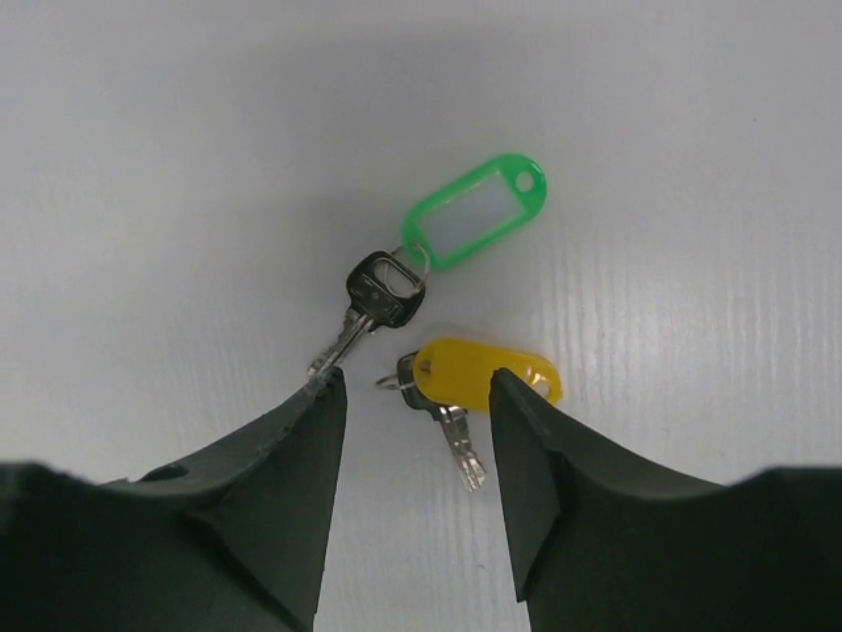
Cropping in from just one edge, from which edge, top or bottom, would the green tag at pixel <495, 198> survive longer than the yellow key at pixel <454, 369>?
A) top
B) bottom
Answer: B) bottom
Treating the picture as a map oriented with south at the top, which is further south: the green tag at pixel <495, 198> or the yellow key at pixel <454, 369>?
A) the yellow key
B) the green tag
Answer: B) the green tag
